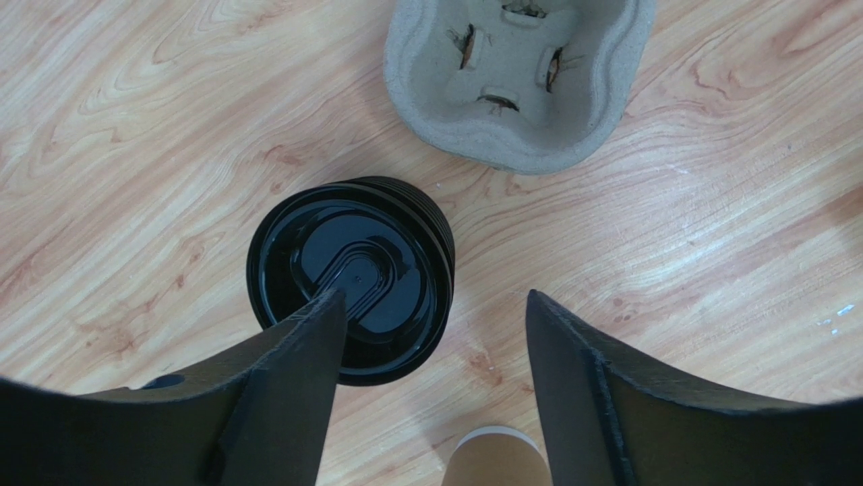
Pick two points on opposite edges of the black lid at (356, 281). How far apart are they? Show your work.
Real span ≈ 9.1 cm
Endpoints: (247, 281), (452, 281)
Span in pixels = 452 - 247 = 205 px
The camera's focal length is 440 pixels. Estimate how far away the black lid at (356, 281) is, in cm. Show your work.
Distance = focal length × real span / span in pixels = 440 × 9.1 / 205 = 19.5 cm
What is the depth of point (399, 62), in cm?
18.9
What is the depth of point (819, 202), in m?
0.24
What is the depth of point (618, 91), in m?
0.18
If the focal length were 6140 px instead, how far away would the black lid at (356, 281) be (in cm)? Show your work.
Distance = focal length × real span / span in pixels = 6140 × 9.1 / 205 = 272.6 cm
